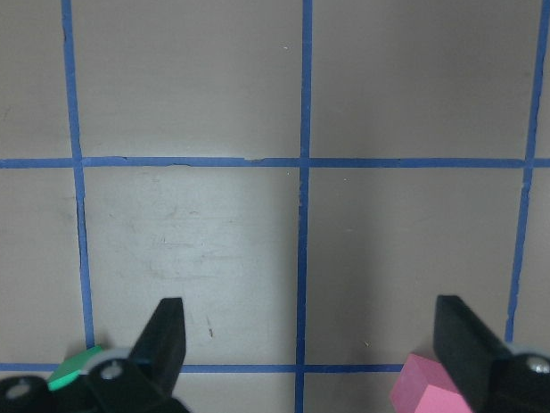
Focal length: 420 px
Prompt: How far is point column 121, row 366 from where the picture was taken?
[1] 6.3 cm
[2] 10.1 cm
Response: 2

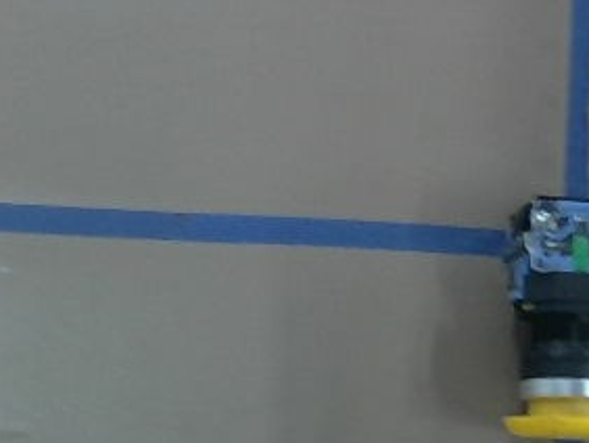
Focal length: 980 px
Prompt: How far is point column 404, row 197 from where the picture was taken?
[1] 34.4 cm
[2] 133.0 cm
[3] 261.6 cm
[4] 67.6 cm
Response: 1

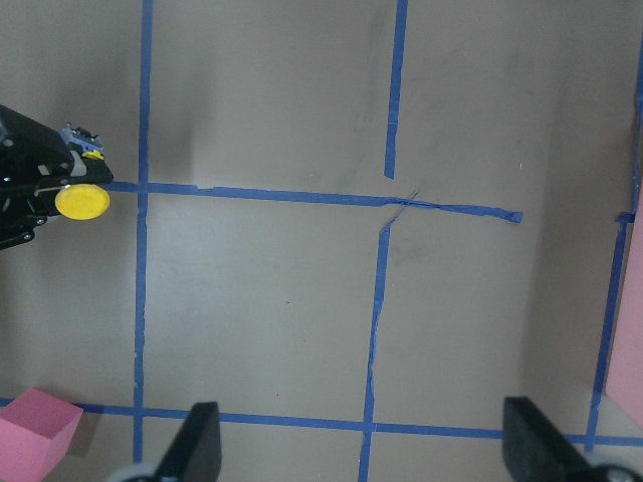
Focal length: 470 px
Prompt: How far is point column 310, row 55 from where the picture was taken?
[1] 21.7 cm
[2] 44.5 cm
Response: 2

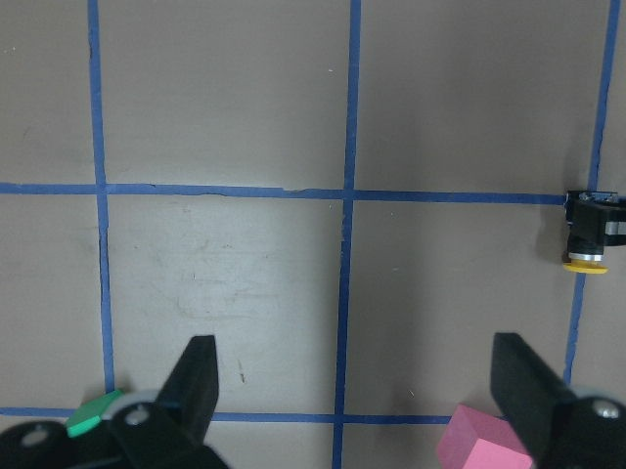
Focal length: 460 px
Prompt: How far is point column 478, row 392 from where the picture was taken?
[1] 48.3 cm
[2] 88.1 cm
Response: 1

